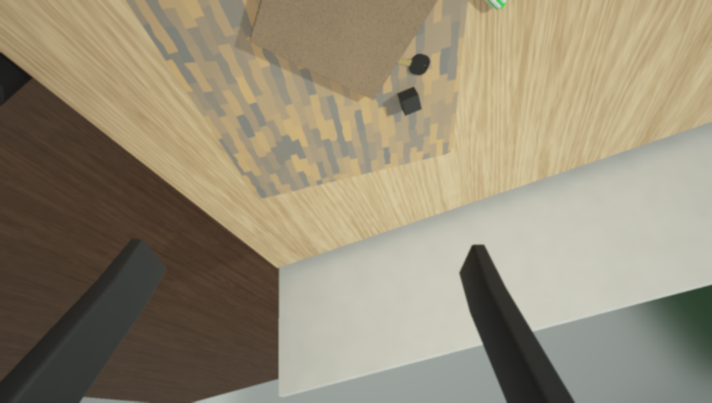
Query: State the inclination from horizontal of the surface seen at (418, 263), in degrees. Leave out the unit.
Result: 90
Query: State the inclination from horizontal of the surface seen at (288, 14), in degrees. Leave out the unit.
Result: 0
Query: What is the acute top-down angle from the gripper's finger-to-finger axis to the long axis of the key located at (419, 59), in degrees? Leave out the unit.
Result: 16
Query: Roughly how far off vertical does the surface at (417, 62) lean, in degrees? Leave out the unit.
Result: 89
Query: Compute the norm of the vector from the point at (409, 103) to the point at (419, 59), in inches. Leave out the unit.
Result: 2
